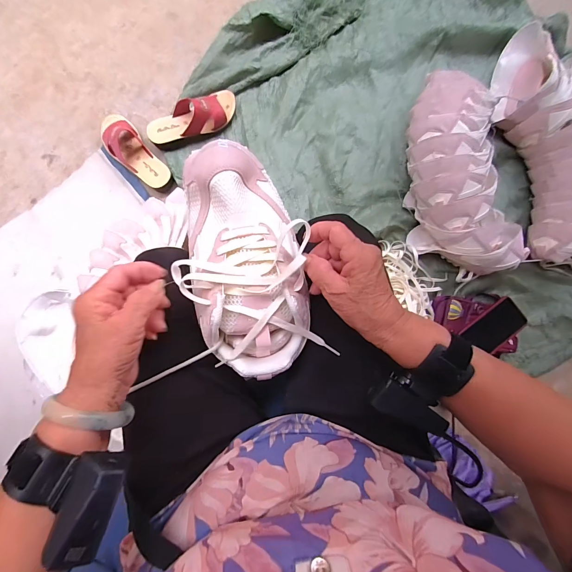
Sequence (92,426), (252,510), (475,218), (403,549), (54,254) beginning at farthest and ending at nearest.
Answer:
1. (54,254)
2. (475,218)
3. (252,510)
4. (92,426)
5. (403,549)

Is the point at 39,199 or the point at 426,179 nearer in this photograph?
the point at 426,179

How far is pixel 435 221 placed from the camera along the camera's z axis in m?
0.693

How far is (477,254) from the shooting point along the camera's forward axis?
0.671 metres

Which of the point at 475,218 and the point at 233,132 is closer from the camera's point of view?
the point at 475,218

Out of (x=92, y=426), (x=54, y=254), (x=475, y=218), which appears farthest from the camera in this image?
(x=54, y=254)

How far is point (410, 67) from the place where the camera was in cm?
81.4

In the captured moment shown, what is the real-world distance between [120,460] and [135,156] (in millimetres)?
732

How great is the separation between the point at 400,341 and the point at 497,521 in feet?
2.124

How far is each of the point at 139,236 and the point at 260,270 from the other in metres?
0.407

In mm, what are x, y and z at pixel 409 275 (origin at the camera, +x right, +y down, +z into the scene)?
(295, -25, 750)

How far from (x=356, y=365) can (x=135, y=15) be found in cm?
105.4

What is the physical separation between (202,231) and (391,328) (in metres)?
0.212

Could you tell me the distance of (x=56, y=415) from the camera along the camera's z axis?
0.779 ft

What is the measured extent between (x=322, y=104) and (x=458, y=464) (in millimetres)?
894

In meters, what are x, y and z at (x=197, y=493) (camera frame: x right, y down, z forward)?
(-0.083, 0.194, 0.291)

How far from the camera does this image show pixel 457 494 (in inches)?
24.32

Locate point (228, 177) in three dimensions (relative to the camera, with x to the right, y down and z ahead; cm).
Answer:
(-5.7, -10.7, 30.8)

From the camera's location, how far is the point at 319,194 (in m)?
0.774

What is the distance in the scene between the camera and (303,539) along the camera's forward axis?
0.681 ft

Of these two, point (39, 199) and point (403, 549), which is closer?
point (403, 549)

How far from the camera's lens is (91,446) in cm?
24.2

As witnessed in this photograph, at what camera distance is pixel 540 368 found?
0.756 m
